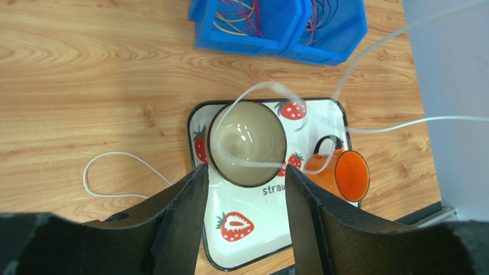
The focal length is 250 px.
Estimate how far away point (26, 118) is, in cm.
29.7
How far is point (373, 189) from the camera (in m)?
0.581
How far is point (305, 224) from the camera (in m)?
0.094
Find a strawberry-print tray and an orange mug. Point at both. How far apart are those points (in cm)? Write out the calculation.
Strawberry-print tray: pixel (247, 234), depth ≈ 41.1 cm
Orange mug: pixel (344, 177), depth ≈ 47.4 cm
Difference across the image ≈ 20.4 cm
Depth difference = 47.4 − 41.1 = 6.3 cm
Total distance = √(difference across the image² + depth difference²) = √(20.4² + 6.3²) = 21.4 cm
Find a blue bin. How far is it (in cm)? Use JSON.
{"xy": [338, 36], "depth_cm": 50.8}
